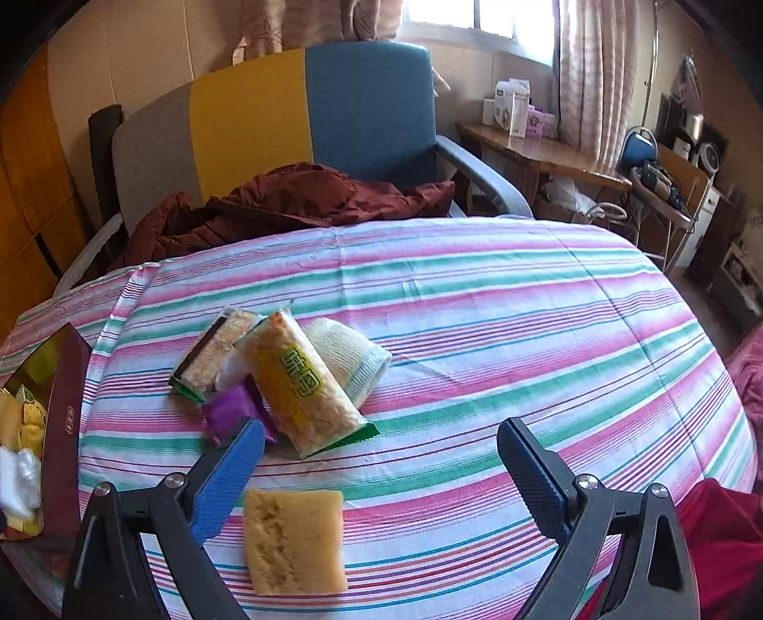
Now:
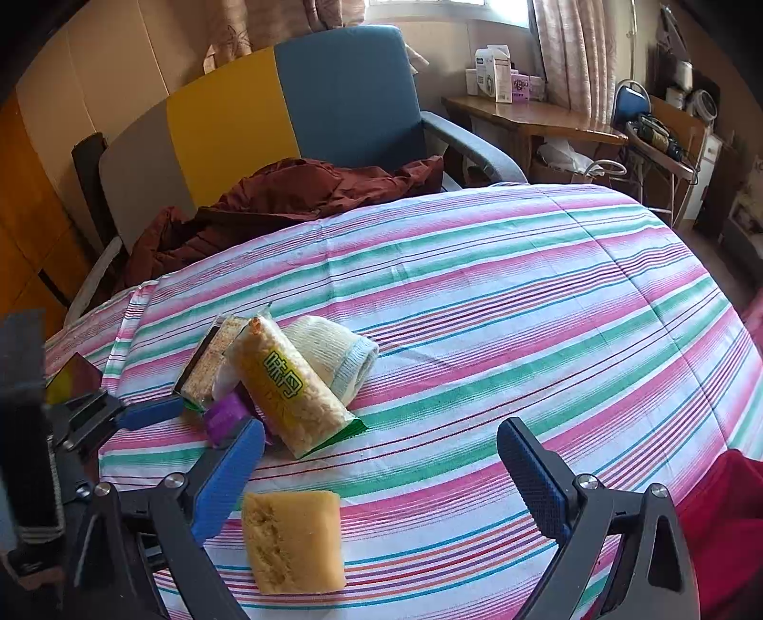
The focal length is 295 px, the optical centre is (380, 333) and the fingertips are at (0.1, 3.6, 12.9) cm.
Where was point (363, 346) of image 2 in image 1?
[378, 354]
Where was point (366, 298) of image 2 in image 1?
[376, 309]
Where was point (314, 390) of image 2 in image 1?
[330, 390]
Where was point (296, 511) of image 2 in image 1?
[305, 509]
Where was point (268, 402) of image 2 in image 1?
[279, 399]
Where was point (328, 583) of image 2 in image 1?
[333, 583]
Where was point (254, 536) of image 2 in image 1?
[255, 534]
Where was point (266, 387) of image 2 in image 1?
[280, 383]
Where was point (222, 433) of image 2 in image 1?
[225, 426]
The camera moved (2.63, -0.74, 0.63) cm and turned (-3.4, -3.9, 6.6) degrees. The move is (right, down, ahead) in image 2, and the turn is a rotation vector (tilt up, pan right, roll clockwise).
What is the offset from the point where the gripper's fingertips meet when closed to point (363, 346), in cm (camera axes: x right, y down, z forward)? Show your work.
In image 1: (378, 354)
Lens distortion: small
Without the rotation = (378, 354) rotated by (3.4, 3.9, -6.6) degrees = (399, 335)
Disparity in x = 399 - 363 = 36 px
Pixels from centre = 399 - 380 = 19 px
Depth = (focal length × move right - pixels from centre × move ahead) / disparity = (295 × 2.63 - 19 × 0.63) / 36 = (775.85 - 11.97) / 36 = 763.88 / 36 = 21.2 cm
Right of the camera = (x - centre x) × depth / focal length = (363 - 380) × 21.2 / 295 = -1.2 cm
Down from the camera = (y - centre y) × depth / focal length = (346 - 333) × 21.2 / 295 = 0.9 cm
Offset = (right, down, depth) - fingertips = (-1.2, 0.9, 21.2) - (0.1, 3.6, 12.9) = (-1.3, -2.7, 8.3) cm
Would the fingertips close on that exact spot? no
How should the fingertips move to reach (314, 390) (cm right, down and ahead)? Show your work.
In image 1: (330, 390)
Lens distortion: small
Without the rotation = (330, 390) rotated by (3.4, 3.9, -6.6) degrees = (357, 376)
Disparity in x = 357 - 314 = 43 px
Pixels from centre = 357 - 380 = -23 px
Depth = (focal length × move right - pixels from centre × move ahead) / disparity = (295 × 2.63 - (-23) × 0.63) / 43 = (775.85 - (-14.49)) / 43 = 790.34 / 43 = 18.4 cm
Right of the camera = (x - centre x) × depth / focal length = (314 - 380) × 18.4 / 295 = -4.1 cm
Down from the camera = (y - centre y) × depth / focal length = (390 - 333) × 18.4 / 295 = 3.6 cm
Offset = (right, down, depth) - fingertips = (-4.1, 3.6, 18.4) - (0.1, 3.6, 12.9) = (-4.2, 0.0, 5.5) cm
Would the fingertips close on that exact spot? no
